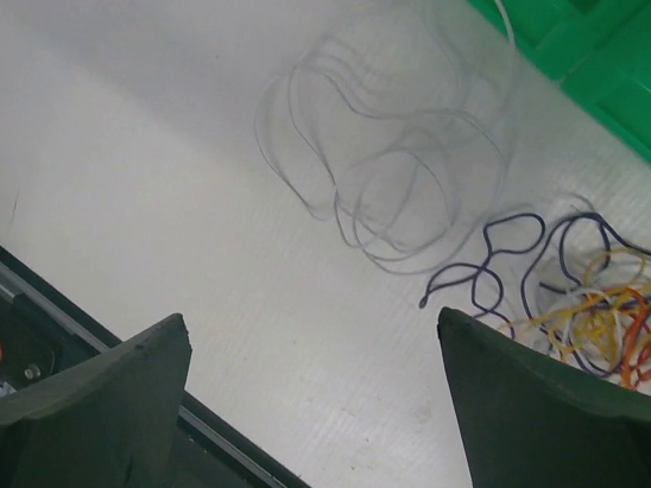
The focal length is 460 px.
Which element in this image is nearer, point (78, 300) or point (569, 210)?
point (569, 210)

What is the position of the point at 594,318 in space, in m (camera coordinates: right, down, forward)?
(0.135, 0.038, 0.231)

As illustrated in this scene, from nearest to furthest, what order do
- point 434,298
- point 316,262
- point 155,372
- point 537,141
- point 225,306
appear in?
1. point 155,372
2. point 537,141
3. point 434,298
4. point 316,262
5. point 225,306

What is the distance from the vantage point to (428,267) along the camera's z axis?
0.27 meters

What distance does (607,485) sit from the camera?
6.3 centimetres

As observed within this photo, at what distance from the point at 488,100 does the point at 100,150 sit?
0.843 feet

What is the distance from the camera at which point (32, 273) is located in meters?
0.39

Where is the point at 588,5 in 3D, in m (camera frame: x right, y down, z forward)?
(0.094, -0.085, 0.170)

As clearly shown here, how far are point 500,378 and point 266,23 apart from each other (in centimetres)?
23.2

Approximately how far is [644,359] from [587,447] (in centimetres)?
20.6

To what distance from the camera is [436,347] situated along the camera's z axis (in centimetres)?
27.7

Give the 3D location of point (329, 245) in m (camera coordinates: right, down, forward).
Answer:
(0.002, 0.001, 0.284)

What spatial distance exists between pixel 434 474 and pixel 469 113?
0.751 feet

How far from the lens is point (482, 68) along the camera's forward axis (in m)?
0.23

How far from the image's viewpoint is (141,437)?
0.344 ft

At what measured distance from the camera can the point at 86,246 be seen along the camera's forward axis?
0.36 meters

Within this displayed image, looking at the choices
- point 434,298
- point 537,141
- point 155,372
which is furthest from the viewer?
point 434,298

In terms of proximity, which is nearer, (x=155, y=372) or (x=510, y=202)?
(x=155, y=372)

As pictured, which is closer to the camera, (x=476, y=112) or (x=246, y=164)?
(x=476, y=112)

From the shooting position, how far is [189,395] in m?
0.36

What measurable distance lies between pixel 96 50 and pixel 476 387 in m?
0.31

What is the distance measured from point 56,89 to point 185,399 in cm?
24.9

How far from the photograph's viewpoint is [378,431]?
1.012 feet
